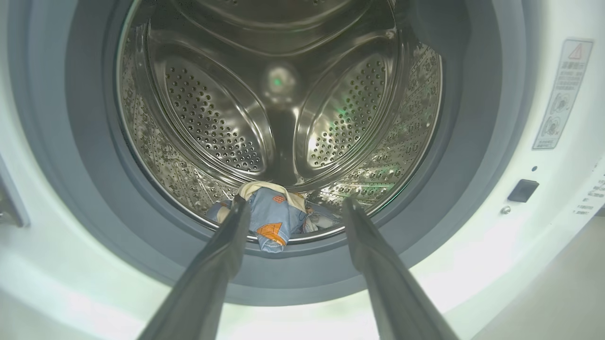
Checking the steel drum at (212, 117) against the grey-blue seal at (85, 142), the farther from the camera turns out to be the steel drum.
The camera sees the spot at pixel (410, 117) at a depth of 44.3 centimetres.
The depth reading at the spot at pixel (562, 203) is 19.7 centimetres.
